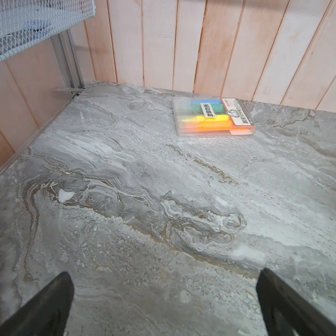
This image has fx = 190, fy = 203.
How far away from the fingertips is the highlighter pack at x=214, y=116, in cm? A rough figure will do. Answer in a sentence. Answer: The gap is 29 centimetres.
